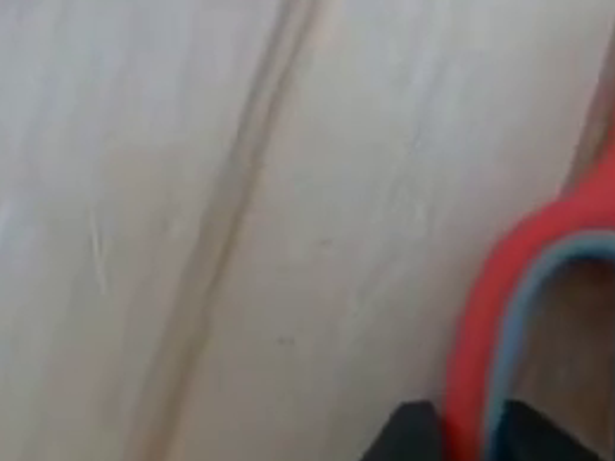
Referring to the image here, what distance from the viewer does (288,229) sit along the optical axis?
100 mm

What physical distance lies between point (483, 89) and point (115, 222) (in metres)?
0.050

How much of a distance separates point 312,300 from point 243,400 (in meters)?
0.016

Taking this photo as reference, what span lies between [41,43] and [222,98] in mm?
21

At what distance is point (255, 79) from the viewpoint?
9.9 cm

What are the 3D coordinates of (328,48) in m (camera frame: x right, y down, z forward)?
(0.003, -0.023, 0.100)

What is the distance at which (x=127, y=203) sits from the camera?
97 mm

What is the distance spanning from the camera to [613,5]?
0.347 feet

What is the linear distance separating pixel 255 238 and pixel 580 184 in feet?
0.139

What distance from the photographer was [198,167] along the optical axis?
0.322 ft

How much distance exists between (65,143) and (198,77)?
0.058 feet

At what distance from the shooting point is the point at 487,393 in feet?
0.293

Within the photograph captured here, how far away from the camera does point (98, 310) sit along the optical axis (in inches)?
3.80

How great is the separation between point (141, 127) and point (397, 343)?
0.042m

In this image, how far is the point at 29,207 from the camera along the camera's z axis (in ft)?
0.313

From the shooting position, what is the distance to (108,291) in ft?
0.317

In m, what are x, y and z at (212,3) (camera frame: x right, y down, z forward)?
(-0.011, -0.027, 0.098)

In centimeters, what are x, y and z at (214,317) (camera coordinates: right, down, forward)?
(-1.1, 1.1, 9.8)
